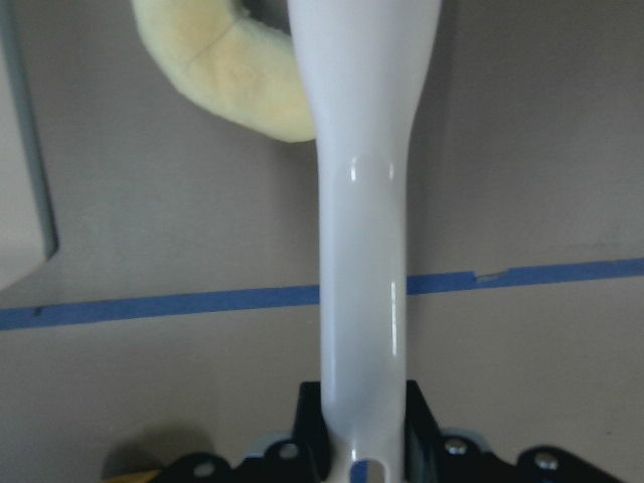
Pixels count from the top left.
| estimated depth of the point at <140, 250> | 191 mm |
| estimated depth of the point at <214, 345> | 213 mm |
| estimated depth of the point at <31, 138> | 169 mm |
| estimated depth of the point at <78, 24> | 159 mm |
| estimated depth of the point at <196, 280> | 200 mm |
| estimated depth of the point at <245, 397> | 226 mm |
